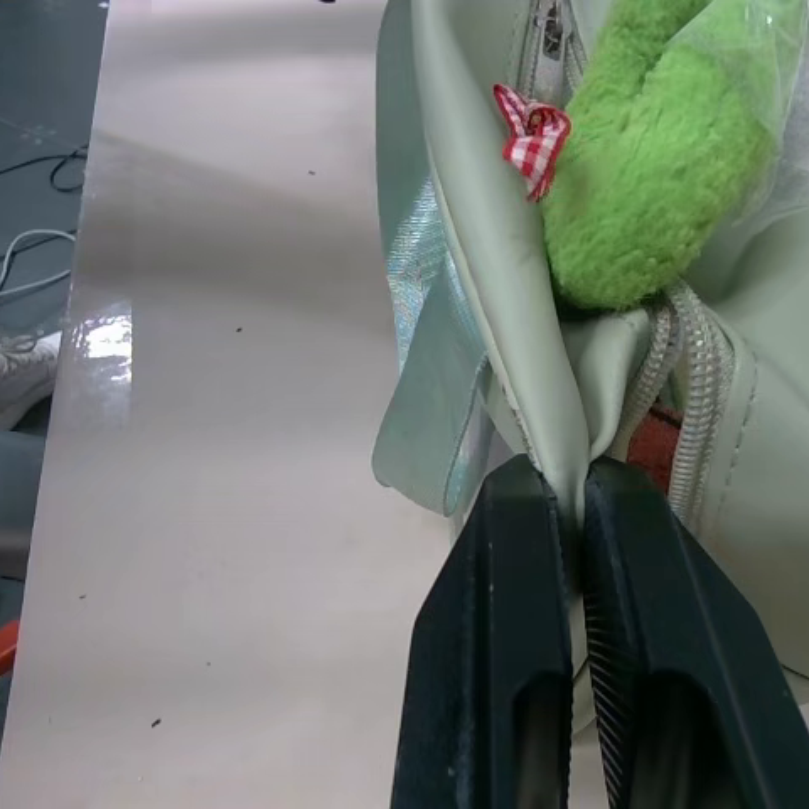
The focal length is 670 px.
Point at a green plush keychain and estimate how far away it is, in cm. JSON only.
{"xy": [668, 150], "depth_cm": 9.4}
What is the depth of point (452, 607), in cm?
6.8
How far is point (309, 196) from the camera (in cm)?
33.5
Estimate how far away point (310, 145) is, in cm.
35.9
